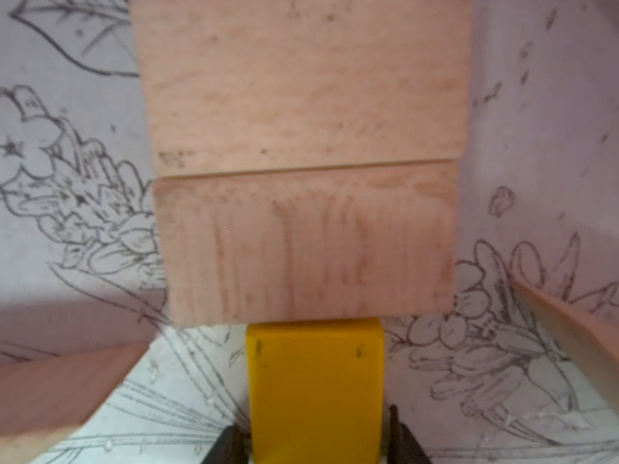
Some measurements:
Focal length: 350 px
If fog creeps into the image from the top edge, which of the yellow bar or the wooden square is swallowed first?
The wooden square
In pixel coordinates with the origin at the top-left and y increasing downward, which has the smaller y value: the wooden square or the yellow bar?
The wooden square
